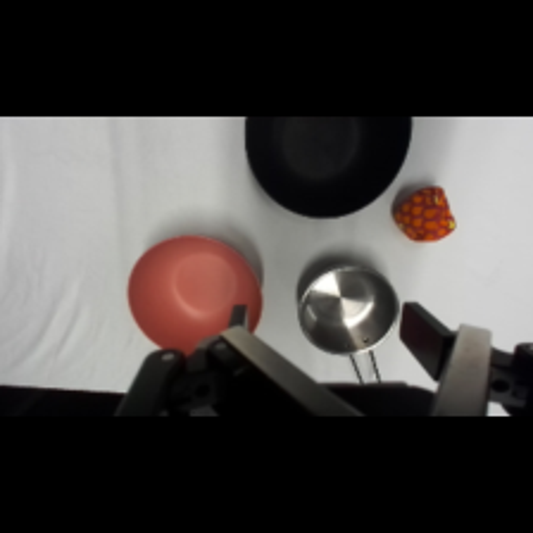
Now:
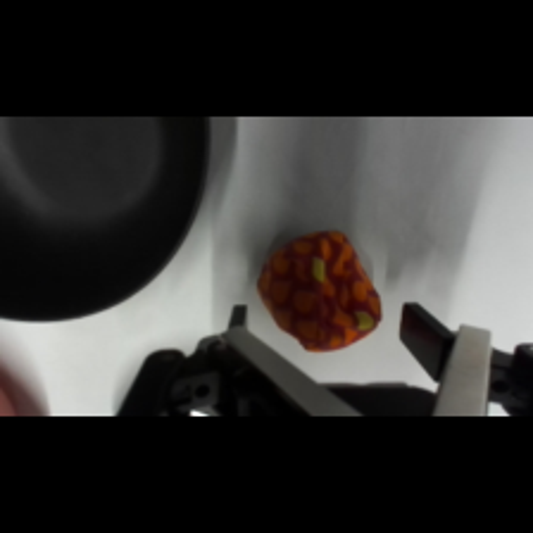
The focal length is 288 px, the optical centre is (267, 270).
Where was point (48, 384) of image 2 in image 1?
[267, 267]
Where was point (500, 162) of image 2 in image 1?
[502, 158]
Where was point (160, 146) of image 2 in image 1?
[352, 146]
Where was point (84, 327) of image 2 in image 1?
[293, 235]
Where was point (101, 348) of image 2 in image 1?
[299, 247]
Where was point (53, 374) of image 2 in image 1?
[271, 261]
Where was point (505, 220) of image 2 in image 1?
[503, 185]
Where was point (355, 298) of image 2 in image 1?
[440, 214]
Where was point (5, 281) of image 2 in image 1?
[296, 203]
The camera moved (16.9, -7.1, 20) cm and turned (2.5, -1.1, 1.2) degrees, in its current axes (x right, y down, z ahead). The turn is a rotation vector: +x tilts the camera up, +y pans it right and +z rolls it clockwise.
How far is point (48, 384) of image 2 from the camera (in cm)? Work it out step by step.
Match in image 1: (267, 267)
Lens distortion: small
Corrected for the turn = (267, 267) rotated by (-2.5, 1.1, -1.2) degrees = (273, 280)
Disparity in x = 273 - 48 = 225 px
Pixels from centre = 273 - 267 = 6 px
Depth = (focal length * move right - pixels from centre * move ahead) / disparity = (288 * 16.9 - 6 * 20) / 225 = (4867.2 - 120) / 225 = 4747.2 / 225 = 21.1 cm
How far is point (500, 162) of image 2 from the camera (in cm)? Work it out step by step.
Match in image 1: (502, 158)
Lens distortion: small
Corrected for the turn = (502, 158) rotated by (-2.5, 1.1, -1.2) degrees = (505, 166)
Disparity in x = 505 - 500 = 5 px, too small to triangulate
Depth by eye ≈ 16.1 cm
